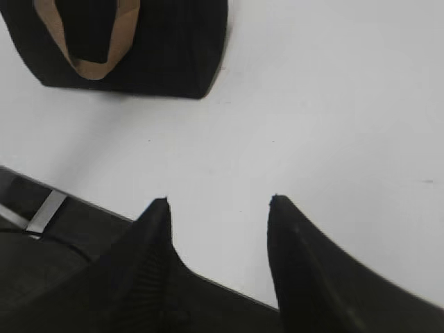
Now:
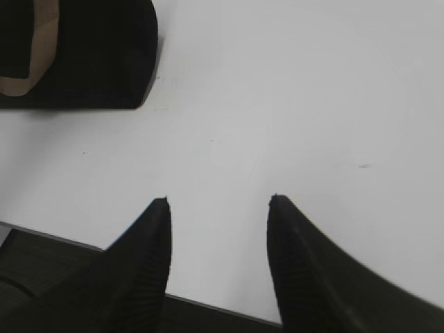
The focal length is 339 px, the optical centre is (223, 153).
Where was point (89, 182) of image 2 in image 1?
[154, 166]
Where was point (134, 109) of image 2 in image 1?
[199, 99]
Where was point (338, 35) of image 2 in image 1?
[418, 32]
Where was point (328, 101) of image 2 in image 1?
[400, 106]
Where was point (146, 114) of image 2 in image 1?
[208, 106]
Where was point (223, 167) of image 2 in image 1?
[282, 165]
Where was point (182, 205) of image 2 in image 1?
[240, 199]
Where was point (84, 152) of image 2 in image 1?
[151, 138]
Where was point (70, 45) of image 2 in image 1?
[146, 35]
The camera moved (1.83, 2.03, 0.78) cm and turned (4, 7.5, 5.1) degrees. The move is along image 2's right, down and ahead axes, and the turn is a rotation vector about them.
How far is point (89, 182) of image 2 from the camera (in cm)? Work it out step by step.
Match in image 1: (154, 166)
Lens distortion: small
Without the rotation = (154, 166) rotated by (-4, -7.5, -5.1) degrees = (108, 199)
Shift in x = 108 − 89 = 19 px
Pixels from centre = 108 − 223 = -115 px
Depth = (focal length × move right − pixels from centre × move ahead) / shift = (339 × 1.83 − (-115) × 0.78) / 19 = (620.37 − (-89.7)) / 19 = 710.07 / 19 = 37.4 cm
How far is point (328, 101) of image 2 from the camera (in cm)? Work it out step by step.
Match in image 1: (400, 106)
Lens distortion: small
Without the rotation = (400, 106) rotated by (-4, -7.5, -5.1) degrees = (342, 119)
Shift in y = 119 − 101 = 18 px
Pixels from centre = 119 − 153 = -34 px
Depth = (focal length × move down − pixels from centre × move ahead) / shift = (339 × 2.03 − (-34) × 0.78) / 18 = (688.17 − (-26.52)) / 18 = 714.69 / 18 = 39.7 cm
